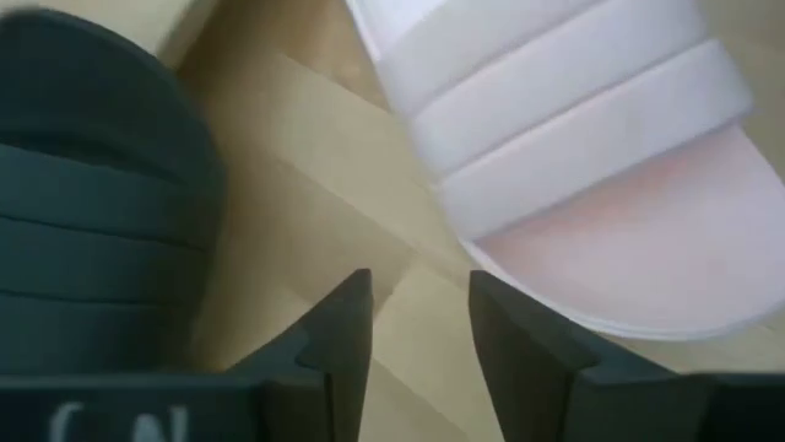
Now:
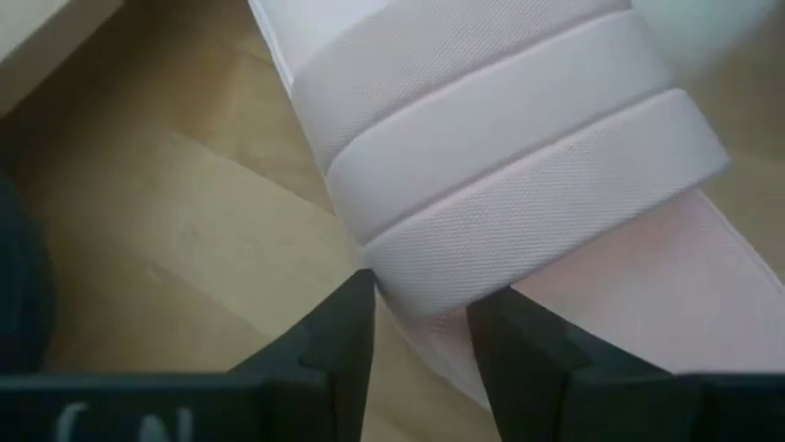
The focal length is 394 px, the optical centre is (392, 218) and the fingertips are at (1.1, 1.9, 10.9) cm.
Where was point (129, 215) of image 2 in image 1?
[261, 122]
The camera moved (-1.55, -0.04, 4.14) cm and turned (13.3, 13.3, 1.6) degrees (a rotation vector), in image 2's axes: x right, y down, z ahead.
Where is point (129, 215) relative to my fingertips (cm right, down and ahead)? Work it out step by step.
In image 1: (261, 122)
Lens distortion: small, but the point shifts too little to triangulate reliably
Depth by eye ≈ 15.6 cm
Right of the camera ≈ -10.6 cm
Down from the camera ≈ -0.1 cm
From the fingertips = (right, down, depth) - fingertips = (-10.6, -0.1, 15.6) - (1.1, 1.9, 10.9) = (-11.7, -2.0, 4.7) cm
If I closed now, would that point be between the fingertips? no
